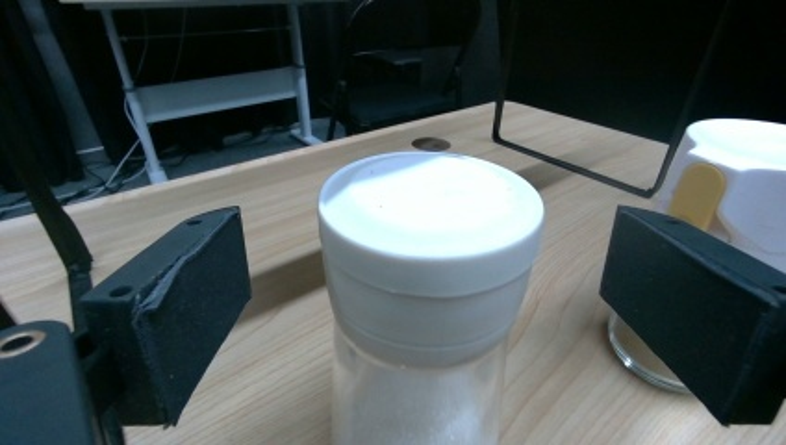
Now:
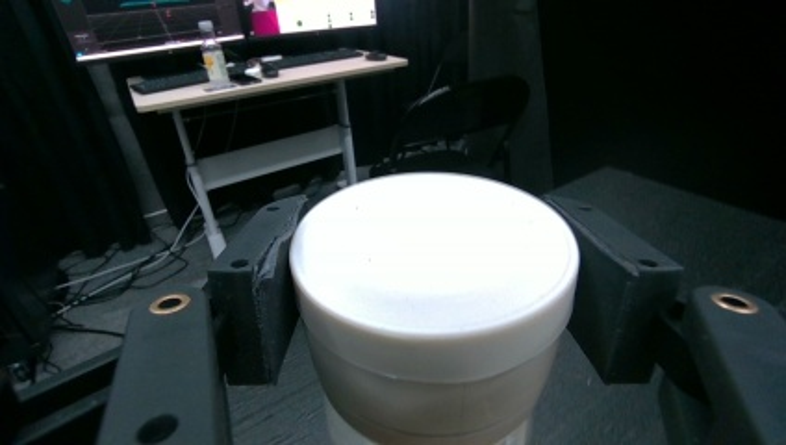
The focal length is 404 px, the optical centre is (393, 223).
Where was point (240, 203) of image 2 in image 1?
[186, 146]
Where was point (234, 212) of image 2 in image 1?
[179, 154]
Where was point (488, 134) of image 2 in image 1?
[441, 64]
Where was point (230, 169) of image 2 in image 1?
[174, 101]
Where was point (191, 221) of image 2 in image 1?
[131, 159]
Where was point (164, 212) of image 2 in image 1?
[100, 149]
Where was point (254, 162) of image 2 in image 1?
[201, 96]
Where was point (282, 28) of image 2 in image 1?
out of view
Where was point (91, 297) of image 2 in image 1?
hidden
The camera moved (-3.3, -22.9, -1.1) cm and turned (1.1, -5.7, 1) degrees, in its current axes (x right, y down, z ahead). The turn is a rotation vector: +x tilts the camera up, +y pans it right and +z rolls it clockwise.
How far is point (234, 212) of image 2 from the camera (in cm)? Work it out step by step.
Same point in image 1: (179, 154)
Lens distortion: small
Corrected for the turn = (179, 154) rotated by (-1.1, 5.7, -1) degrees = (228, 168)
Shift in y = 168 - 212 = -44 px
Pixels from centre = 168 - 223 = -55 px
Depth = (focal length * move down - pixels from centre * move ahead) / shift = (404 * (-22.9) - (-55) * (-1.1)) / (-44) = (-9251.6 - 60.5) / (-44) = -9312.1 / (-44) = 211.6 cm
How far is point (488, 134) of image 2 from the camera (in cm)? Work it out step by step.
Same point in image 1: (441, 64)
Lens distortion: small
Corrected for the turn = (441, 64) rotated by (-1.1, 5.7, -1) degrees = (479, 69)
Shift in y = 69 - 134 = -65 px
Pixels from centre = 69 - 223 = -154 px
Depth = (focal length * move down - pixels from centre * move ahead) / shift = (404 * (-22.9) - (-154) * (-1.1)) / (-65) = (-9251.6 - 169.4) / (-65) = -9421 / (-65) = 144.9 cm
